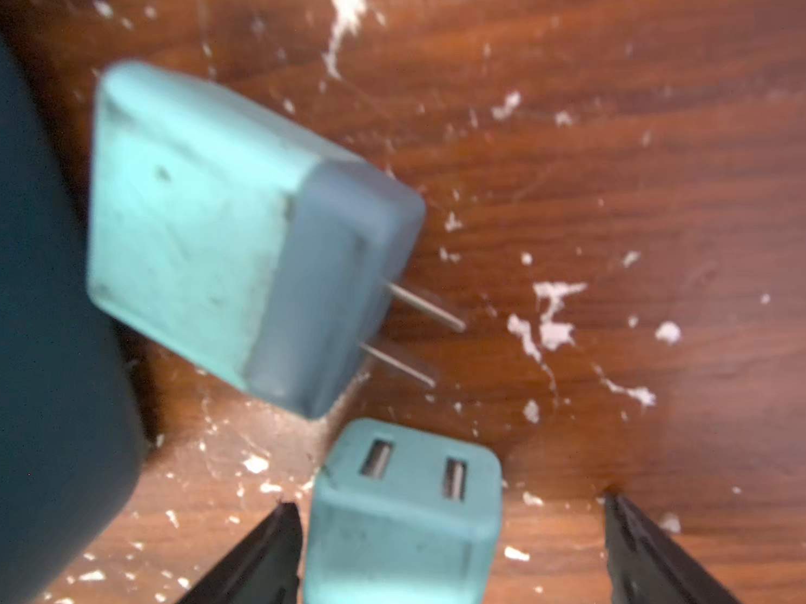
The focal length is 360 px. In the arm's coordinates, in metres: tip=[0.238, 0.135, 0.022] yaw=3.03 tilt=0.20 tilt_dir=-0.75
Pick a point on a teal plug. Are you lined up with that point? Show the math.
Teal plug: at (404, 519)
Going straight down, the gripper lands at: (451, 527)
Error right in the picture ≈ -0.008 m
Error up in the picture ≈ 0.019 m
Picture right, in the arm's axes = (cos(yaw), sin(yaw)) = (cos(3.03), sin(3.03)) = (-0.994, 0.111)
Picture up, in the arm's axes = (-sin(yaw), cos(yaw)) = (-0.111, -0.994)
Move = error right × picture right + error up × picture up = -0.008 × (-0.994, 0.111) + 0.019 × (-0.111, -0.994) = (0.006, -0.020) m
Target = tip + move = (0.238, 0.135) + (0.006, -0.020) = (0.244, 0.115) m
Length of the move = √(0.006² + (-0.020)²) = 0.021 m
Lined up (within 0.02 m)? 0.021 ≥ 0.02, so no
